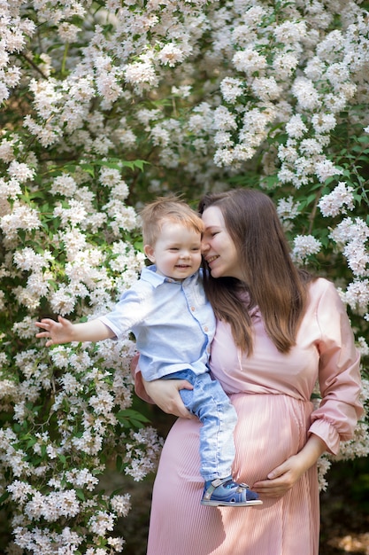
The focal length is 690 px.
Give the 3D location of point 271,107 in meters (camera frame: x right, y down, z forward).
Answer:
(0.47, -0.92, 3.75)

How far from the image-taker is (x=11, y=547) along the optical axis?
344cm

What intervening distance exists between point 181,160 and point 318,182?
1178mm

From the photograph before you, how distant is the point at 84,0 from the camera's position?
12.4ft

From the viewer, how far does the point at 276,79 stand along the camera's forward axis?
12.5ft

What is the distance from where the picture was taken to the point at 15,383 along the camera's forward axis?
11.0 ft

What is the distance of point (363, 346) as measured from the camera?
3.37m

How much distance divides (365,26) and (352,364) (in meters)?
1.79

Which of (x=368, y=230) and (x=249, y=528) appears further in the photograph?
(x=368, y=230)

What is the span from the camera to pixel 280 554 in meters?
2.52

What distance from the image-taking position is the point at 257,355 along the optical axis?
8.50ft

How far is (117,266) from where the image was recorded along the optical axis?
10.9ft

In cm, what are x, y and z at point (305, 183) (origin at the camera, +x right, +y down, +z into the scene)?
(60, -47, 345)

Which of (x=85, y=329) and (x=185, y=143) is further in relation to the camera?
(x=185, y=143)

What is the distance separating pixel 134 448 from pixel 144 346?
2.38 feet

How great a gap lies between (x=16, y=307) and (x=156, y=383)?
4.15 feet

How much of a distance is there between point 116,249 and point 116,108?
4.28 ft

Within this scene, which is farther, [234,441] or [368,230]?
[368,230]

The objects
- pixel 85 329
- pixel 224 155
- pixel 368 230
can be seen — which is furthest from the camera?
pixel 224 155

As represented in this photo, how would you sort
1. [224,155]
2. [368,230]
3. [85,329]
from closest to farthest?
[85,329] < [368,230] < [224,155]

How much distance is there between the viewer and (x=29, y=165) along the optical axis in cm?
354

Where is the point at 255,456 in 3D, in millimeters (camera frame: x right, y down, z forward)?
(256, 645, 2510)

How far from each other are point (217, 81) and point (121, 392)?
2.29 meters
